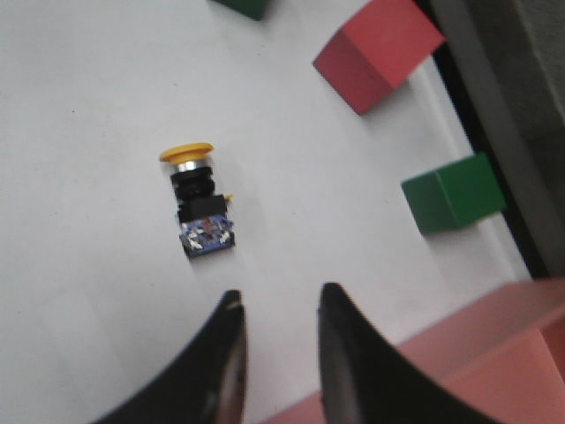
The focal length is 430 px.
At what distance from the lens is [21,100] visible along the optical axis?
1.002 feet

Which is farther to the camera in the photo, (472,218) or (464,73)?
(464,73)

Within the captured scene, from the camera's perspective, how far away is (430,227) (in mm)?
356

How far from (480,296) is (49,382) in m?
0.339

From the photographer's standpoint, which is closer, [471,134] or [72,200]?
[72,200]

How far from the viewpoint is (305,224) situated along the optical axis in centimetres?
34.8

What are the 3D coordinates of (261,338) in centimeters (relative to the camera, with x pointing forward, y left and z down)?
(32.8, 1.3, 10.3)

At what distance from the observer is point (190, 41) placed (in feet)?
1.113

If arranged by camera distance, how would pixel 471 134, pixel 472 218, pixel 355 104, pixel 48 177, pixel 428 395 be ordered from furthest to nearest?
pixel 471 134
pixel 355 104
pixel 472 218
pixel 48 177
pixel 428 395

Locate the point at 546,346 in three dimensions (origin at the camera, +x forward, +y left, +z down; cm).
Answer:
(38.3, -23.4, 12.7)

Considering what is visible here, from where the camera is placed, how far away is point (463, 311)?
0.358 m

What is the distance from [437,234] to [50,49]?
336 mm

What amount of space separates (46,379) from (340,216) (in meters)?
0.238

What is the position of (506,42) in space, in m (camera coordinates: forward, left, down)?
(0.321, -0.166, -0.116)

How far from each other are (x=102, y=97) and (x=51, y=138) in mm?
46

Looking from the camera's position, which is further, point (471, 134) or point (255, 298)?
point (471, 134)

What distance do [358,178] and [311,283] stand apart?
96mm

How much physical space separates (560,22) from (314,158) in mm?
197

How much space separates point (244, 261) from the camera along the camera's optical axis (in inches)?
13.06

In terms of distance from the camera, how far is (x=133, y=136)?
1.056 ft

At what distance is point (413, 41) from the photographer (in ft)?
1.048

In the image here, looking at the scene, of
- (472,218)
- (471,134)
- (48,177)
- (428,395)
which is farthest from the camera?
(471,134)

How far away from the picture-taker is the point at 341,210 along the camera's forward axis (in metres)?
0.357
